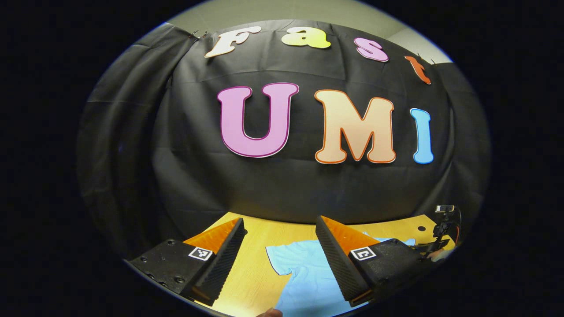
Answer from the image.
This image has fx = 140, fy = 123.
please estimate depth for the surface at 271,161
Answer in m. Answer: Approx. 0.501m
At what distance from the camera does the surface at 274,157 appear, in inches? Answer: Approx. 19.5in
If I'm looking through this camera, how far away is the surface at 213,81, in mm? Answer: Approx. 471mm
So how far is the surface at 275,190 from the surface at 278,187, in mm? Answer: Approx. 17mm
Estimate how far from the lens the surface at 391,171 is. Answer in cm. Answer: Approx. 42.9cm
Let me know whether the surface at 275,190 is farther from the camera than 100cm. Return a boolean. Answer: False
